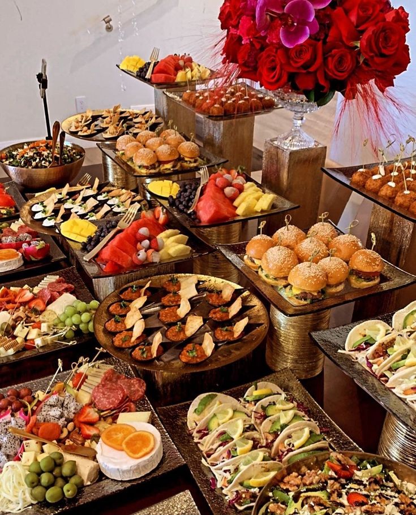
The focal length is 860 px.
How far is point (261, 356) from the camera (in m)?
1.723
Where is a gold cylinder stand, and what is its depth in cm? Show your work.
Pixel: (295, 342)
Edge pixels: (295, 316), (297, 378)
Size in the image = sqrt((297 - 295)^2 + (378 - 316)^2) = 62 px
Real size: about 11.8 cm
Distance = focal length * real size / size in the image = 860 * 11.8 / 62 = 163.7 cm
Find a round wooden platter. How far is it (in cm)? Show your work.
Pixel: (175, 363)
Edge pixels: (94, 331), (267, 329)
Size in the image = sqrt((267 - 94)^2 + (331 - 329)^2) = 173 px
Real size: about 32.4 cm
Distance = focal length * real size / size in the image = 860 * 32.4 / 173 = 161.1 cm
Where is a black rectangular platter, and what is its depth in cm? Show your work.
Pixel: (192, 224)
Edge pixels: (154, 199), (299, 206)
Size in the image = sqrt((299 - 154)^2 + (206 - 199)^2) = 145 px
Real size: about 32.9 cm
Distance = focal length * real size / size in the image = 860 * 32.9 / 145 = 195.1 cm
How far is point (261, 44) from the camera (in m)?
1.746
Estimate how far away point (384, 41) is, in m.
1.639
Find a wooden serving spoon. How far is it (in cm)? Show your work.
Pixel: (64, 448)
Edge pixels: (8, 429), (94, 454)
Size in the image = sqrt((94 - 8)^2 + (454 - 429)^2) = 90 px
Real size: about 15.1 cm
Distance = focal length * real size / size in the image = 860 * 15.1 / 90 = 144.3 cm
